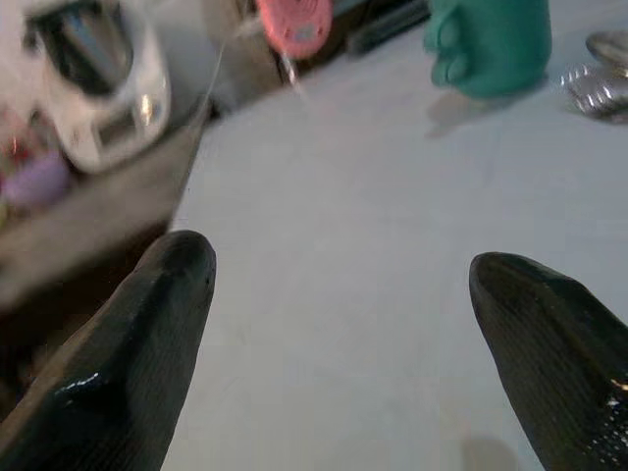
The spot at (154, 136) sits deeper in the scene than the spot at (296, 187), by 44.5 centimeters.
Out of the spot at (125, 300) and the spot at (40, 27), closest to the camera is the spot at (125, 300).
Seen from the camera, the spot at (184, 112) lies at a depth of 87.8 centimeters.
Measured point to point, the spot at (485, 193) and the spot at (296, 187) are 17.3 centimeters apart.
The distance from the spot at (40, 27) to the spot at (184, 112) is 30.5 centimeters.
